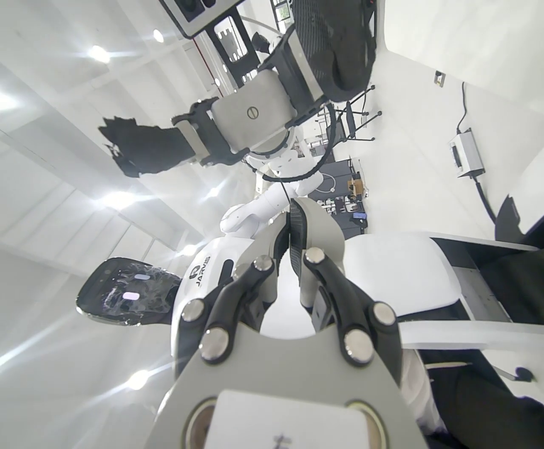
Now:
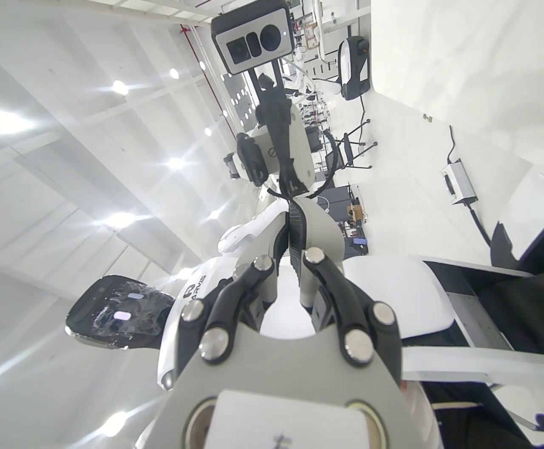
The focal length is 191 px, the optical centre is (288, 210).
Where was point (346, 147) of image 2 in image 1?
[348, 118]
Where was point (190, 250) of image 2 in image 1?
[193, 227]
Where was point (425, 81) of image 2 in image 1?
[453, 34]
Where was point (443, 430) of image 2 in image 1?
[434, 385]
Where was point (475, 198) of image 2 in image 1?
[482, 170]
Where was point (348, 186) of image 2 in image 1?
[349, 160]
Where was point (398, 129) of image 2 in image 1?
[405, 96]
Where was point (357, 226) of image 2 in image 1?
[357, 201]
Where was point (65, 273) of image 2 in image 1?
[72, 253]
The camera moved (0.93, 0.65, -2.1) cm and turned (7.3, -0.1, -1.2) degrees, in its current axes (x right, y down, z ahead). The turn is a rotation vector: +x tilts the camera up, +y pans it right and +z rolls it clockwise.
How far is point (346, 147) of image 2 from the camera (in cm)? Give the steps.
In image 1: (348, 118)
Lens distortion: small
Without the rotation = (348, 118) rotated by (-7.3, 0.1, 1.2) degrees = (347, 148)
Shift in x = 347 - 346 = 1 px, too small to triangulate
Depth ≈ 322.4 cm
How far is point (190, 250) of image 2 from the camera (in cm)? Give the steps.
In image 1: (193, 227)
Lens distortion: small
Without the rotation = (193, 227) rotated by (-7.3, 0.1, 1.2) degrees = (191, 250)
Shift in x = 191 - 190 = 1 px, too small to triangulate
Depth ≈ 478.5 cm
